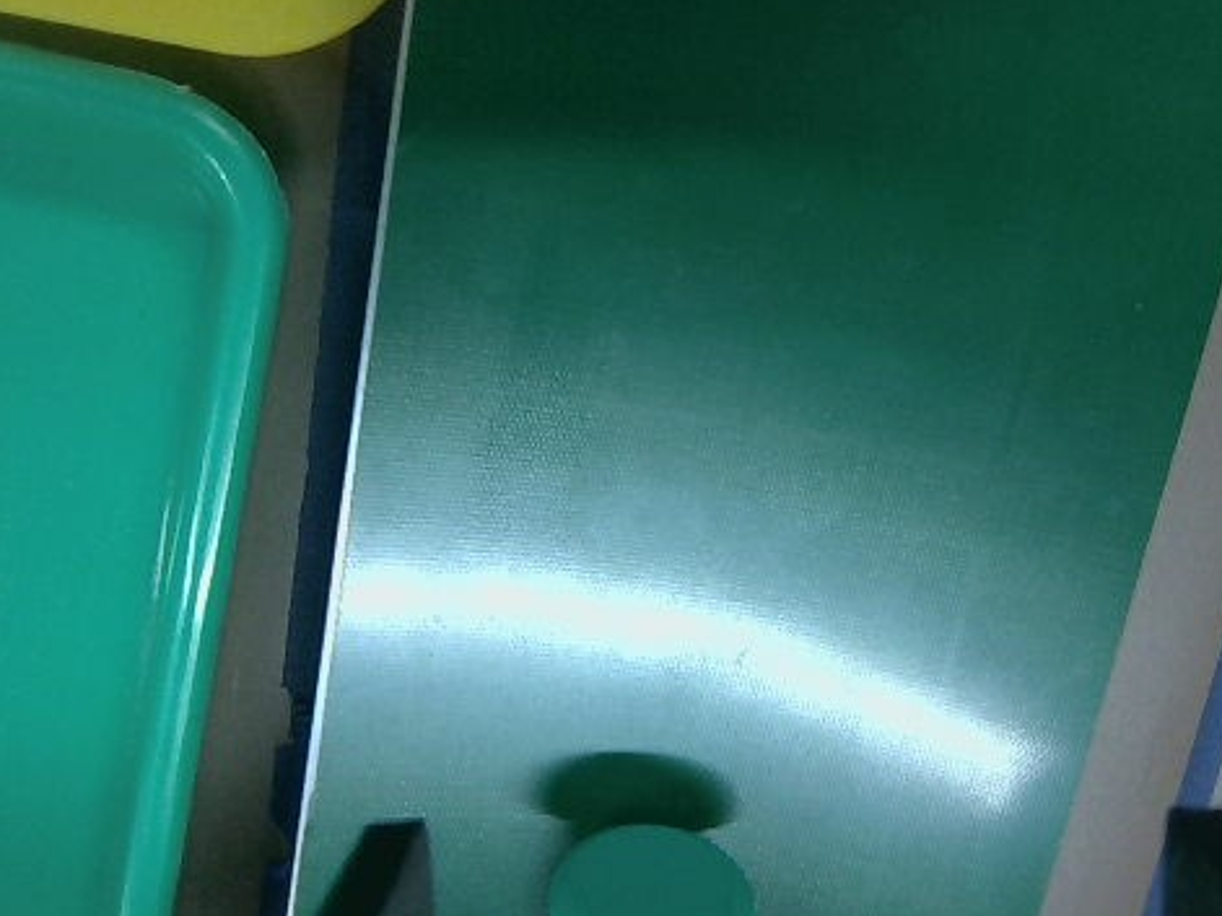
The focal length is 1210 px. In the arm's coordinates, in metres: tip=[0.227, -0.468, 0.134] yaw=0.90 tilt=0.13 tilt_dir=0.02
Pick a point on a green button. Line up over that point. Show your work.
Green button: at (652, 901)
Going straight down, the gripper lands at: (737, 646)
Offset right in the image ≈ -0.019 m
Offset up in the image ≈ -0.046 m
Image right, in the arm's axes = (cos(yaw), sin(yaw)) = (cos(0.90), sin(0.90)) = (0.622, 0.783)
Image up, in the arm's axes = (-sin(yaw), cos(yaw)) = (-0.783, 0.622)
Move = offset right × image right + offset up × image up = -0.019 × (0.622, 0.783) + (-0.046) × (-0.783, 0.622) = (0.024, -0.043) m
New position = tip + move = (0.227, -0.468) + (0.024, -0.043) = (0.251, -0.511) m
Distance to move = √(0.024² + (-0.043)²) = 0.049 m
Lined up already (within 0.02 m)? 0.049 ≥ 0.02, so no
